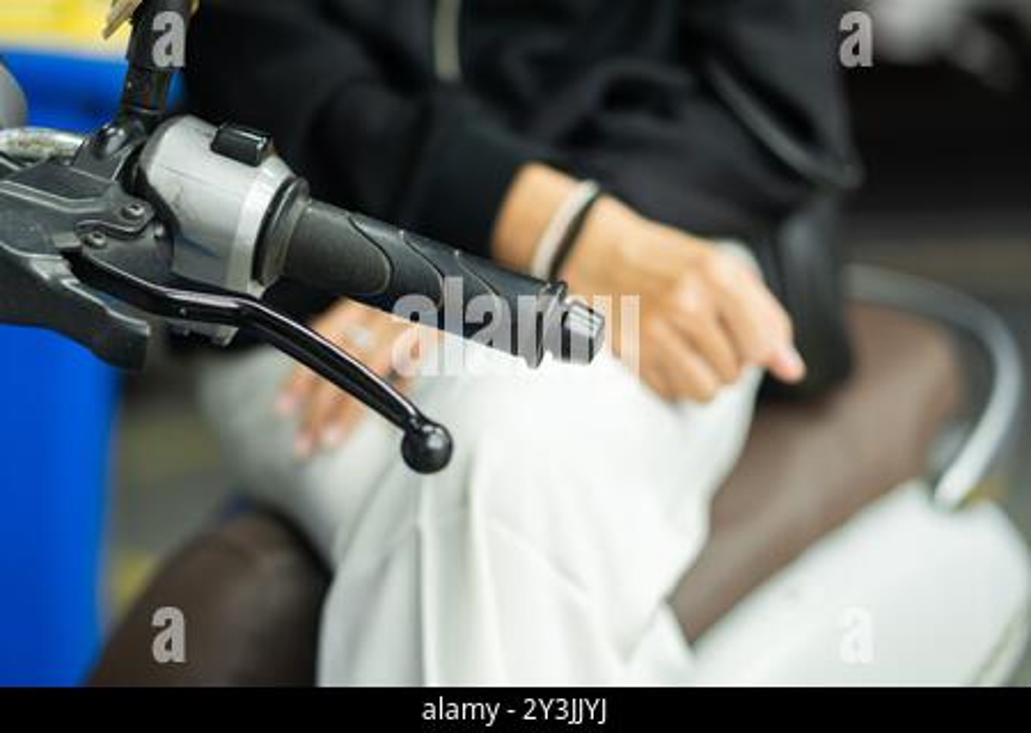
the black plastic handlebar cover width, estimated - 30 millimeters.
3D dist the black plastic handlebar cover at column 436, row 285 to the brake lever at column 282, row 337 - 63 millimeters.
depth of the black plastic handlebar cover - 904 millimeters.
